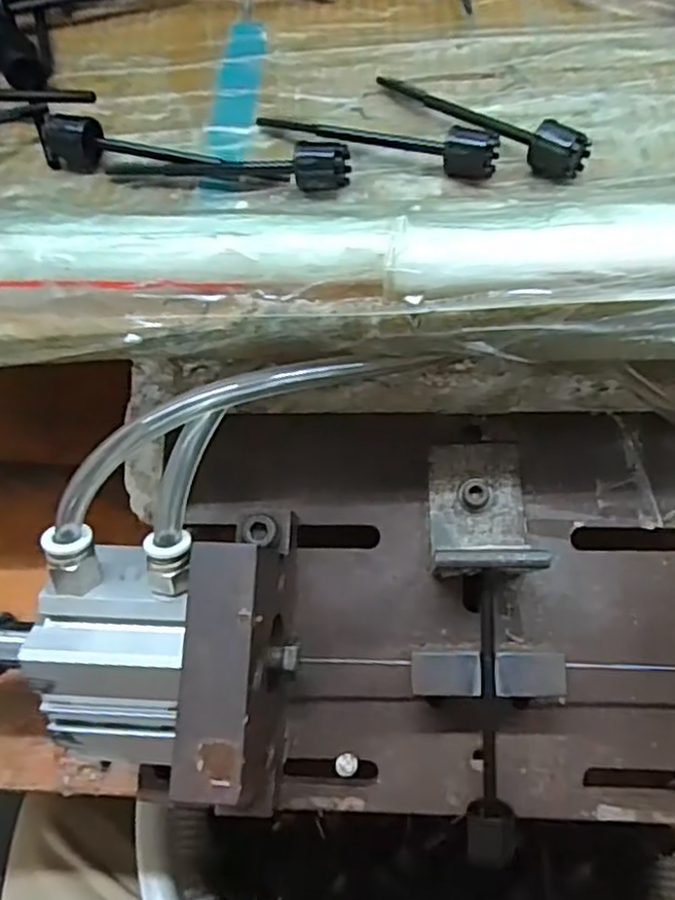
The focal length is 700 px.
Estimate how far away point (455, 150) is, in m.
0.226
